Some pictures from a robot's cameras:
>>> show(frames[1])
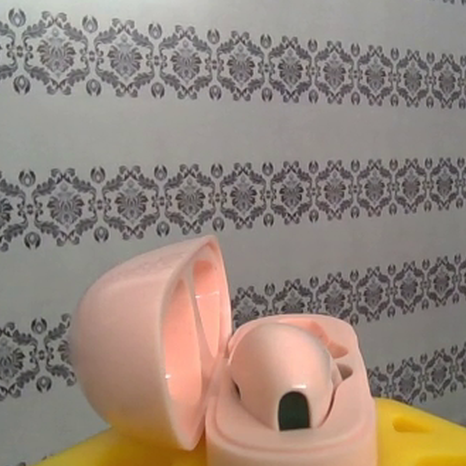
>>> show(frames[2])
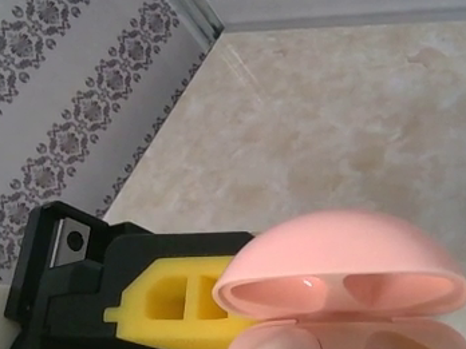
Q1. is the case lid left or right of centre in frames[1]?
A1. Left.

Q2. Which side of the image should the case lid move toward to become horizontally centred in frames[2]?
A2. Left.

